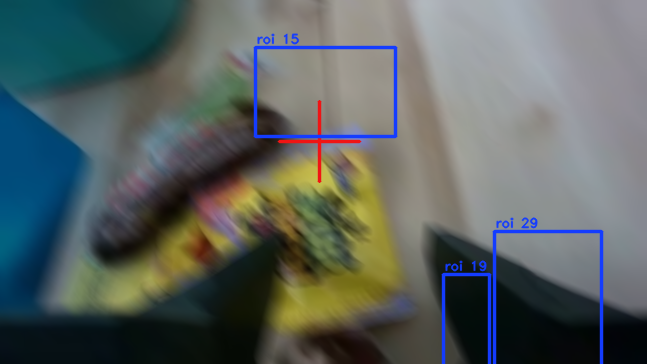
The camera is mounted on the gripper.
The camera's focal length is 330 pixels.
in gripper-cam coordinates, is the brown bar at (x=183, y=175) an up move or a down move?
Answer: Up
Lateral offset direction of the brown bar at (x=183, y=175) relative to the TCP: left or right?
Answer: Left
